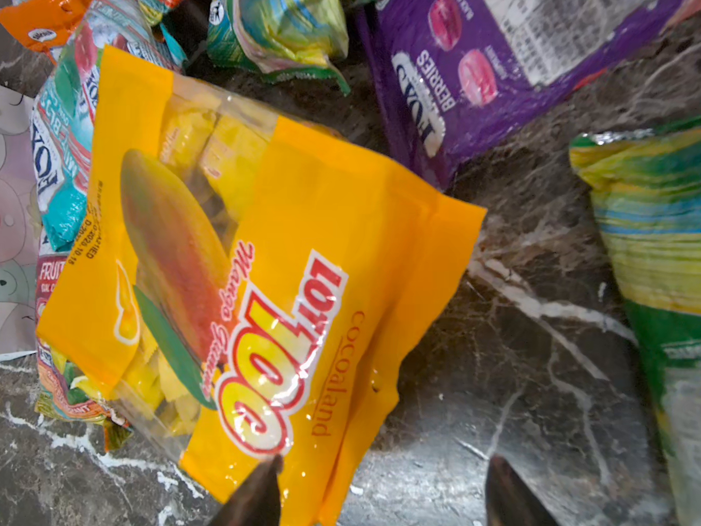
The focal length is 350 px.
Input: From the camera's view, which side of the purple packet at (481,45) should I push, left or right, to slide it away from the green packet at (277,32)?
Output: left
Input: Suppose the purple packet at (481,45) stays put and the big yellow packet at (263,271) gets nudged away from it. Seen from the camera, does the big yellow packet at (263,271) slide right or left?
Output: left
